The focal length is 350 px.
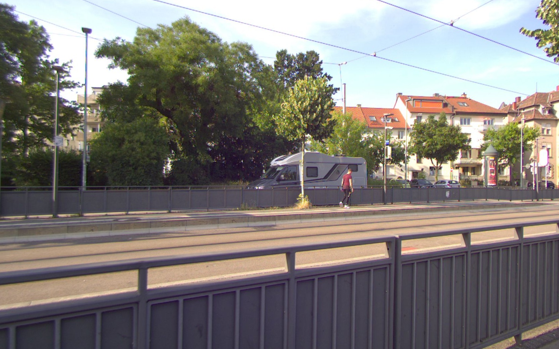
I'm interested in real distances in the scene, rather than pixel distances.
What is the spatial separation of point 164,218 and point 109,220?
1398mm

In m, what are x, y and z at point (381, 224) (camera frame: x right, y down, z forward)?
(3.42, 1.60, 11.53)

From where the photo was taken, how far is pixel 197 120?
75.4ft

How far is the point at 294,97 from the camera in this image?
1455cm

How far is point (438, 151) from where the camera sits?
50.8 meters

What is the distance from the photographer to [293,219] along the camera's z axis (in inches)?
478

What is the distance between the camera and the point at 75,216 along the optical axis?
34.0ft

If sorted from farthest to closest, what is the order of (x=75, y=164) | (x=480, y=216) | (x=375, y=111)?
(x=375, y=111) > (x=75, y=164) > (x=480, y=216)

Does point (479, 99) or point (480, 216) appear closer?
point (480, 216)

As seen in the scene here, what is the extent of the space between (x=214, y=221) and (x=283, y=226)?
2122mm

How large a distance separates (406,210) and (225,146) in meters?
17.5

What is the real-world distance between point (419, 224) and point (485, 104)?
207 ft

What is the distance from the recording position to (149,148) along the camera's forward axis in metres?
19.6

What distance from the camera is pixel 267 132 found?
34.7 metres

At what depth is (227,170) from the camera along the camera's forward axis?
28.1 meters

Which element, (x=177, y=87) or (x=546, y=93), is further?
(x=546, y=93)

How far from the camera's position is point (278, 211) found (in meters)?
12.1

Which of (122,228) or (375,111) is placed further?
(375,111)

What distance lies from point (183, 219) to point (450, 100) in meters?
65.3

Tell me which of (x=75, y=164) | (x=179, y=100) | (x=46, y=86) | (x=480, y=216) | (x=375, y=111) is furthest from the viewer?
(x=375, y=111)

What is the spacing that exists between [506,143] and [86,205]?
55077 mm

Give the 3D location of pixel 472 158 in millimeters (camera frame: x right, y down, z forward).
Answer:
(33975, -2693, 60324)

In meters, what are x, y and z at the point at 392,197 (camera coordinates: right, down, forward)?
(6.03, 1.15, 18.49)
